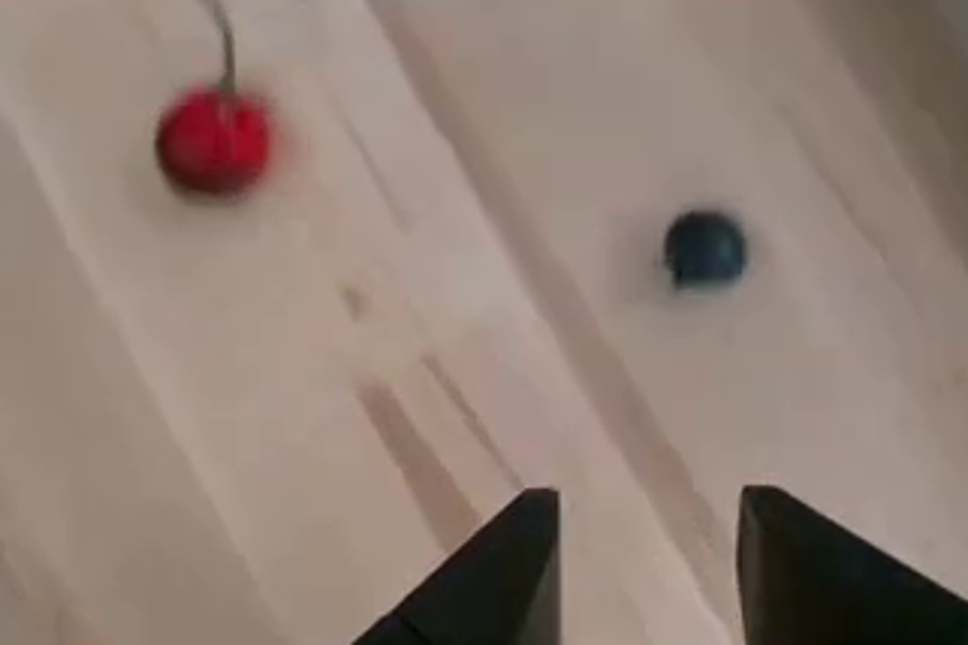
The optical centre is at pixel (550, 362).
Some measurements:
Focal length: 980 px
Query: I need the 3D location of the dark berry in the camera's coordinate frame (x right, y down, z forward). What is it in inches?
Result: [1.0, -0.7, 6.8]
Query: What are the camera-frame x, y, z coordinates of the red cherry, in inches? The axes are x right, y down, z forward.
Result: [-2.7, -1.7, 7.5]
